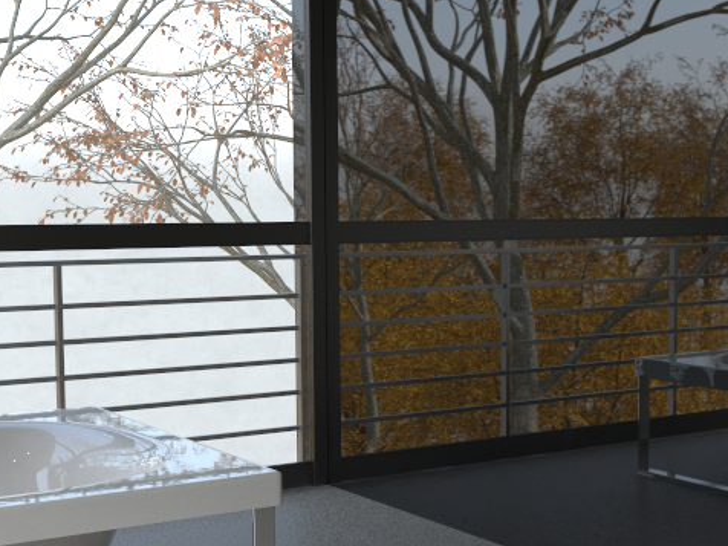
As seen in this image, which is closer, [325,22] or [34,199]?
[325,22]

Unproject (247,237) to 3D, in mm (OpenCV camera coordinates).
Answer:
(-454, -137, 5389)

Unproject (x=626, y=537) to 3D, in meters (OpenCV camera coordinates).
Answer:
(0.79, 0.79, 4.00)

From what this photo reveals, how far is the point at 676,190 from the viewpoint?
3772mm

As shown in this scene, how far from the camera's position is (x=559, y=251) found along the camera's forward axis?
424 centimetres

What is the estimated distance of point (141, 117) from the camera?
7028 millimetres

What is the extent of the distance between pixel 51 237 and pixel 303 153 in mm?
4936

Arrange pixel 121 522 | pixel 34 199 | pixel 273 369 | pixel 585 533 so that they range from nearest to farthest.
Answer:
pixel 121 522, pixel 585 533, pixel 34 199, pixel 273 369

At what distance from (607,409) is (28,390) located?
343 cm

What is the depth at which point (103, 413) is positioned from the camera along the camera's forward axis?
4.32 m

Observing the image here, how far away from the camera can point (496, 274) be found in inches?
178

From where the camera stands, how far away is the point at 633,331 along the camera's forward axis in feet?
12.9

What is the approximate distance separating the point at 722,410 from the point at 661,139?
79 centimetres

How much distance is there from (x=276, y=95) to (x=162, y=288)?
1.40 m

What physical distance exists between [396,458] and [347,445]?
372 millimetres

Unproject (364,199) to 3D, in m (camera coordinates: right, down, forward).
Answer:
(0.01, -0.28, 5.27)

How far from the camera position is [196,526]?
194 inches

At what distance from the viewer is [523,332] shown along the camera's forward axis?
4410 millimetres

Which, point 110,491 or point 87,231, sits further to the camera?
point 87,231

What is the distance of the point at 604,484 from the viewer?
4.08m

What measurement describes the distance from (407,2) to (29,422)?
2.00 metres

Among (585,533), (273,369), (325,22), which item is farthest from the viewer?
(273,369)
